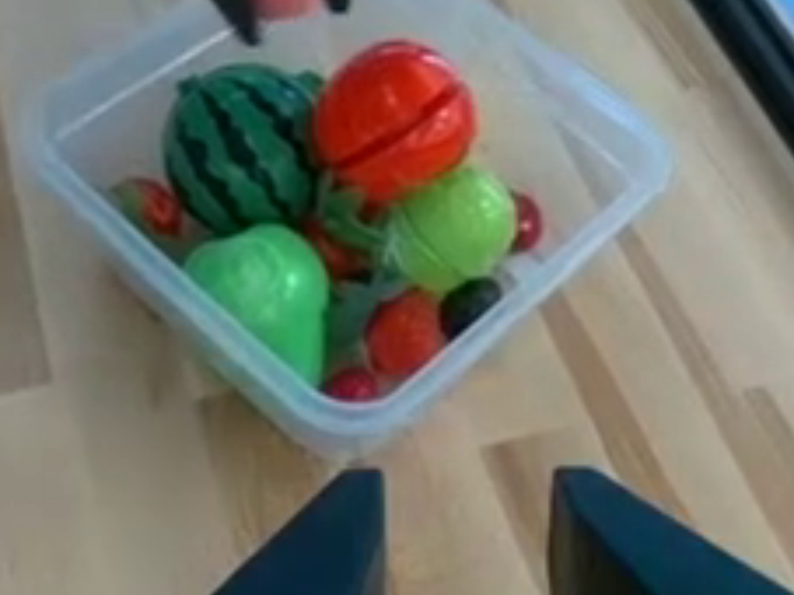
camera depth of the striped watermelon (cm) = 39
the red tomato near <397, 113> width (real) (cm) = 5
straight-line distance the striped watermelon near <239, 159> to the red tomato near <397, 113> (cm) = 6
